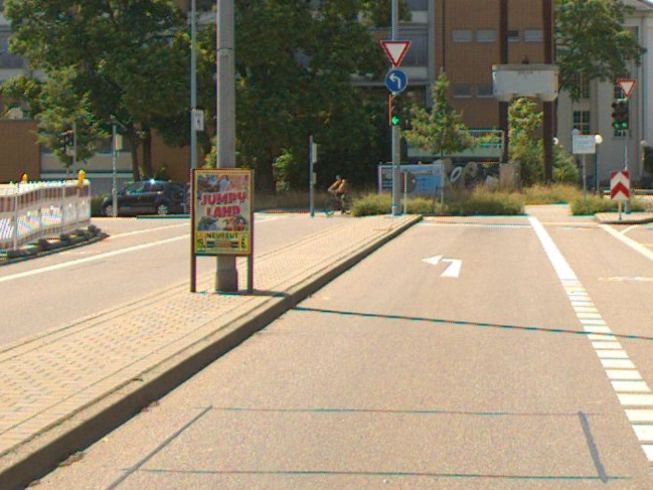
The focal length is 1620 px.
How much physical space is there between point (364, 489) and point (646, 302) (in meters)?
11.4

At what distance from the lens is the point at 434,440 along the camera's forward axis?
30.5 feet

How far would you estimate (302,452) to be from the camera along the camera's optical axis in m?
8.86

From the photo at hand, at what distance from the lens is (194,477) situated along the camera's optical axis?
8242mm

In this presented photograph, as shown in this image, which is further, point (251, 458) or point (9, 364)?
point (9, 364)

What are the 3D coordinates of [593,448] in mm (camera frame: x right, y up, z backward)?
(1458, -1062, -8864)

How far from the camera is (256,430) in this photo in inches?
381

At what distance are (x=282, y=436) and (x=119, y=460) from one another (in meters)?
1.09

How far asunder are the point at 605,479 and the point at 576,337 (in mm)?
6727

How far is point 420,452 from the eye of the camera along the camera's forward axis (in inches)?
352

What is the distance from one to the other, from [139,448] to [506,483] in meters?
2.26

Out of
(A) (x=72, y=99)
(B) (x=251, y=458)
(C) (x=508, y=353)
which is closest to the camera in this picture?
(B) (x=251, y=458)

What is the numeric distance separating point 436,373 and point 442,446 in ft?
10.5

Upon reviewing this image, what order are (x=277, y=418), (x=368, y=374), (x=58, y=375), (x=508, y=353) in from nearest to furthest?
1. (x=277, y=418)
2. (x=58, y=375)
3. (x=368, y=374)
4. (x=508, y=353)

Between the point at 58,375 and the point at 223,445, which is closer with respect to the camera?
the point at 223,445

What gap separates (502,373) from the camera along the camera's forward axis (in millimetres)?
12283

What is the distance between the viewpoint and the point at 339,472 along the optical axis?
8.28 metres

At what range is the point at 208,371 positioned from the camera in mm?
12226

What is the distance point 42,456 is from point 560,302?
11.2 m

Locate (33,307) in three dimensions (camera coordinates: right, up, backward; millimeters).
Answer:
(-3158, -637, -18081)

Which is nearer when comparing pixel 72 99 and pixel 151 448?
pixel 151 448

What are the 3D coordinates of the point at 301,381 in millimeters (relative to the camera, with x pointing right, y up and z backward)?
(-174, -935, -11861)

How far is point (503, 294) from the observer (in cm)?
1961
